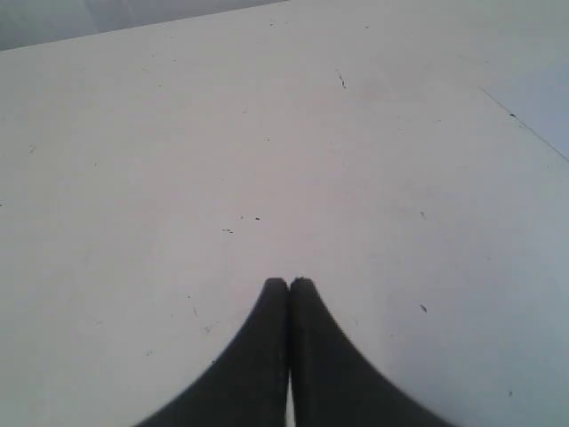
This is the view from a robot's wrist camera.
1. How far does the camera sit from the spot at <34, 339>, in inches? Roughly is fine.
Around 11 inches
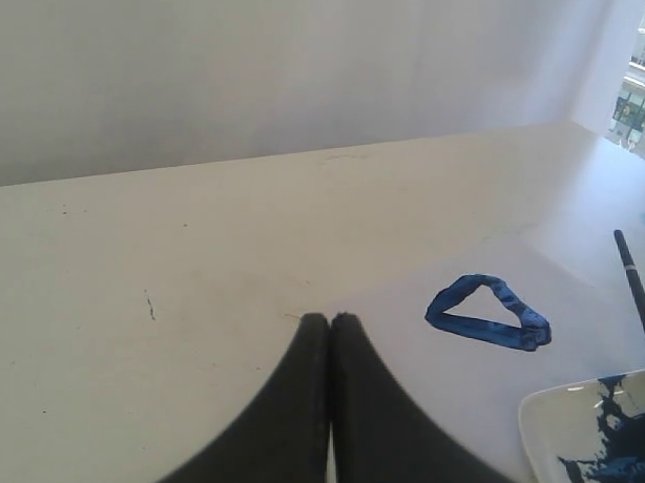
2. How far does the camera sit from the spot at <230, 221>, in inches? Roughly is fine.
Around 23 inches
